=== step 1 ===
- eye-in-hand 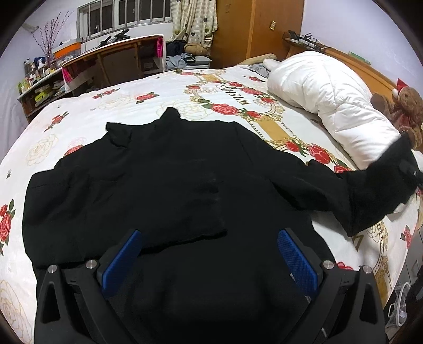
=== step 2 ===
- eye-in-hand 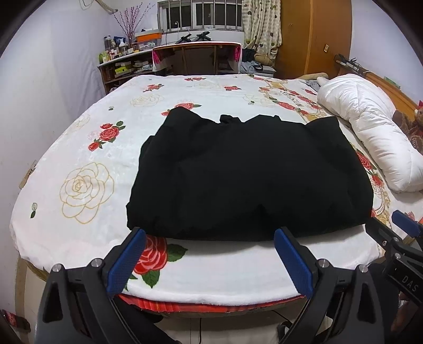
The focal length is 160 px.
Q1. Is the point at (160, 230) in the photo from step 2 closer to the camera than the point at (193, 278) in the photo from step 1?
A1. no

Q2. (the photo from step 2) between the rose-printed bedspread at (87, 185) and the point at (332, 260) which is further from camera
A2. rose-printed bedspread at (87, 185)

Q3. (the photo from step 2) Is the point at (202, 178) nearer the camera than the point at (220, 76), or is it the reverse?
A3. point at (202, 178)

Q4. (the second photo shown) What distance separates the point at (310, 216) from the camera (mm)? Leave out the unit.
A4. 232

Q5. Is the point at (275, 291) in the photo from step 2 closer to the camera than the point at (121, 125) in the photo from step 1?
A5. yes

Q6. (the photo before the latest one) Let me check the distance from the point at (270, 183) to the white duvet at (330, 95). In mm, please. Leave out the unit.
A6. 466

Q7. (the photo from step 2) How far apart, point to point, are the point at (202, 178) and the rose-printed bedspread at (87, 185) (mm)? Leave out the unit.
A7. 331

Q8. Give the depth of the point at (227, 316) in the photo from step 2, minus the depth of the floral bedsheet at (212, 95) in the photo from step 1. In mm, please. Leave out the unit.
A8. -382

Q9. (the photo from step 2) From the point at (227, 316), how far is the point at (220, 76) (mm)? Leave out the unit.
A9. 1428

